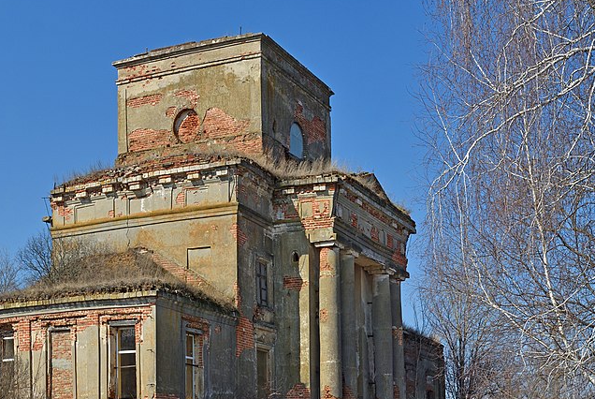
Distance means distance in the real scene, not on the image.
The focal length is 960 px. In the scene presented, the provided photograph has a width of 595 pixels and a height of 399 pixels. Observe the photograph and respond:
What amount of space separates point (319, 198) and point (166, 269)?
4724mm

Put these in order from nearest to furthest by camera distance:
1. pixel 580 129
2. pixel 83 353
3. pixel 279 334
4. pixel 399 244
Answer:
pixel 580 129, pixel 83 353, pixel 279 334, pixel 399 244

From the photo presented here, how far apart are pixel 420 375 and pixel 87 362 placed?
17.6 m

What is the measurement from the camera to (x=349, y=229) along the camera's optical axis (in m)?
28.6

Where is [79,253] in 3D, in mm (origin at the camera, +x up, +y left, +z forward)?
(-1496, 5973, 27236)

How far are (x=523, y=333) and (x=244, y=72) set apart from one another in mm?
20844

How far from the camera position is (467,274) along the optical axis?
9737mm

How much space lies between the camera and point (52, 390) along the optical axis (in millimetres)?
23202

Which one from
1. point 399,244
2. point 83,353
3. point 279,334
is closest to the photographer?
point 83,353

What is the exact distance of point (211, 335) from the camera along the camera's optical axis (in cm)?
2448

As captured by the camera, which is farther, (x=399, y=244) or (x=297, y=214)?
(x=399, y=244)

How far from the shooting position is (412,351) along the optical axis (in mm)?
36534

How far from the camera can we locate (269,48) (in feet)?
97.4

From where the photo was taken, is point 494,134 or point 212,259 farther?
point 212,259

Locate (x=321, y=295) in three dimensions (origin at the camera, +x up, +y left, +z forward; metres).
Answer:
(-2.73, -0.68, 27.41)

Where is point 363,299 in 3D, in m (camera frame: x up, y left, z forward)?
(-3.19, -2.11, 30.72)

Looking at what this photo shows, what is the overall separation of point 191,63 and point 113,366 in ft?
35.4

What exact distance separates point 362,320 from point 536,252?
20.9 m

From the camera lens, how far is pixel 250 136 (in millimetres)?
28931

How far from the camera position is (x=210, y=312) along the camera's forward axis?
2439 centimetres

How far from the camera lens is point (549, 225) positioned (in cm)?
945

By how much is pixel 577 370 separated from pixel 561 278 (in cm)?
95
